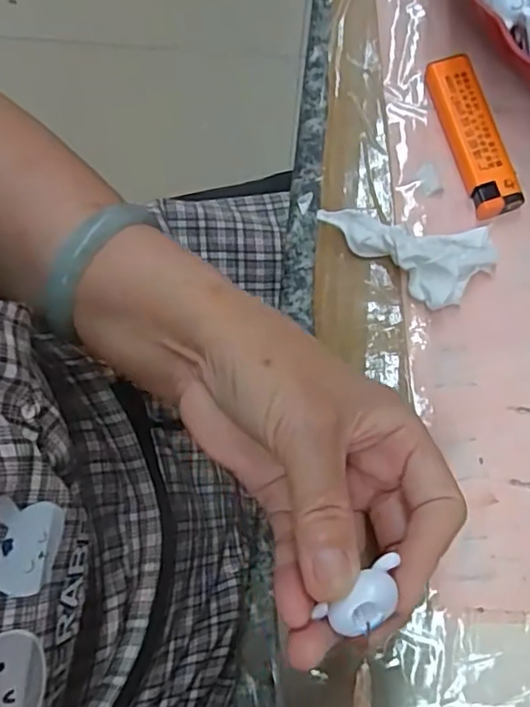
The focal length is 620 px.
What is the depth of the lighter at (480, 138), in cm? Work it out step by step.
Opposite edges: (442, 58), (502, 213)
Actual size ~ 8.1 cm
Size in pixels = sqrt((502 - 442)**2 + (213 - 58)**2) = 166 px
Depth = focal length * actual size / size in pixels = 620 * 8.1 / 166 = 30.3 cm
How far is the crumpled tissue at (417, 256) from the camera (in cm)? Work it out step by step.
Opposite edges: (316, 219), (492, 242)
Actual size ~ 8.2 cm
Size in pixels = sqrt((492 - 316)**2 + (242 - 219)**2) = 177 px
Depth = focal length * actual size / size in pixels = 620 * 8.2 / 177 = 28.7 cm
